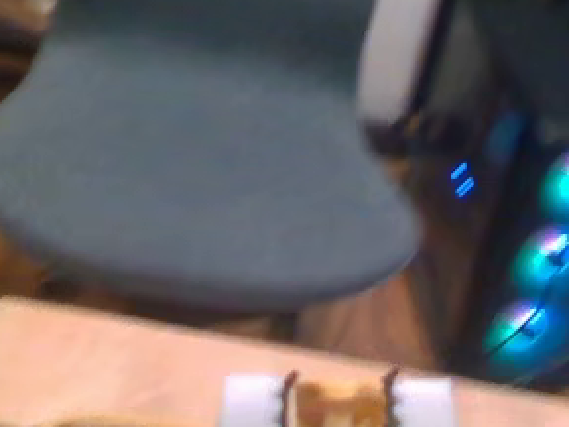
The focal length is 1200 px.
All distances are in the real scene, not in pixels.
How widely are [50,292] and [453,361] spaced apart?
2.183 feet

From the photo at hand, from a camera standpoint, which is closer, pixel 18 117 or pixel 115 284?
pixel 115 284

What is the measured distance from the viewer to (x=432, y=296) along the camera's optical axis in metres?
2.103

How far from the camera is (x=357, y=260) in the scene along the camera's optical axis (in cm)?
136.5

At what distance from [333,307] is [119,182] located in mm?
814

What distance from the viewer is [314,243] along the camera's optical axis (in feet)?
4.475

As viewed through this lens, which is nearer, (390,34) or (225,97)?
(225,97)

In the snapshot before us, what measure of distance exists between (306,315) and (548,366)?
1.372 feet

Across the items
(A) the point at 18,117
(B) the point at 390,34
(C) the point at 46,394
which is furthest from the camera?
(B) the point at 390,34

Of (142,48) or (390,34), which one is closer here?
(142,48)

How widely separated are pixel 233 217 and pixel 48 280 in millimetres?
729

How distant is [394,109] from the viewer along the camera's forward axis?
250.0 cm

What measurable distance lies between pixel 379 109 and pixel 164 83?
995 millimetres

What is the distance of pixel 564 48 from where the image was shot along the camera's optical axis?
6.646ft

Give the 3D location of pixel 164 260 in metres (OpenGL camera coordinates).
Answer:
(-0.126, -0.049, -1.281)

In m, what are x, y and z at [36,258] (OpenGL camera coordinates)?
(-0.260, -0.046, -1.290)

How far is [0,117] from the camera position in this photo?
1.432 metres

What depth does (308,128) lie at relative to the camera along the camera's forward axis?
156.0 centimetres

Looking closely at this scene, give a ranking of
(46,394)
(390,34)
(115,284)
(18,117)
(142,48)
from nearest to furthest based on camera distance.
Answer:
1. (46,394)
2. (115,284)
3. (18,117)
4. (142,48)
5. (390,34)

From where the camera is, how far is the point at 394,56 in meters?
2.431

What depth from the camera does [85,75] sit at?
1.541m

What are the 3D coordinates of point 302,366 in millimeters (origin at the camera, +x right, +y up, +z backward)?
(12, -98, -782)

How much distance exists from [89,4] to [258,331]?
61.2 centimetres
